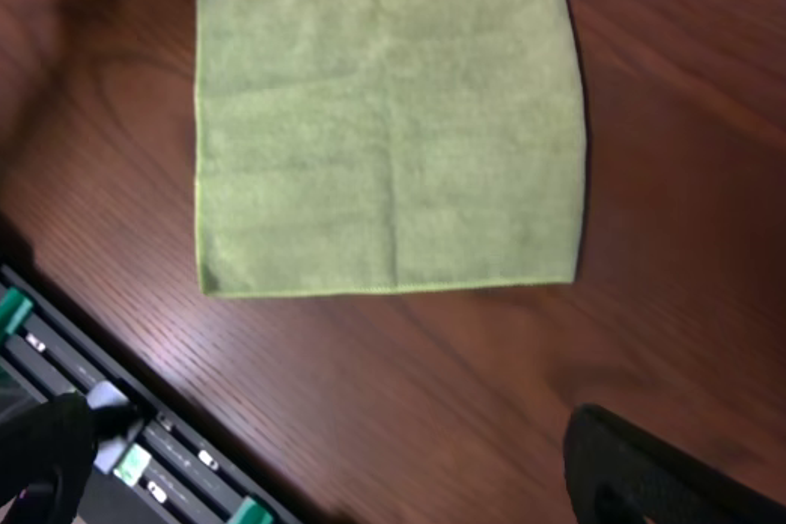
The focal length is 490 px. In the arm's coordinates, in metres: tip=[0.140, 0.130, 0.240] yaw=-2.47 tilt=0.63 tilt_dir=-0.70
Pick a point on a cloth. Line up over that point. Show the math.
Cloth: at (392, 107)
Going straight down, the gripper lands at: (378, 378)
Gap right in the picture: about 0.013 m
Gap up in the picture: about 0.199 m
Picture right, in the arm's axes = (cos(yaw), sin(yaw)) = (cos(-2.47), sin(-2.47)) = (-0.783, -0.622)
Picture up, in the arm's axes = (-sin(yaw), cos(yaw)) = (0.622, -0.783)
Move = gap right * picture right + gap up * picture up = 0.013 * (-0.783, -0.622) + 0.199 * (0.622, -0.783) = (0.114, -0.164) m
Goal = tip + move = (0.140, 0.130) + (0.114, -0.164) = (0.254, -0.034) m
Length of the move = sqrt(0.114^2 + (-0.164)^2) = 0.200 m
Already lined up (within 0.02 m)? 0.200 >= 0.02, so no
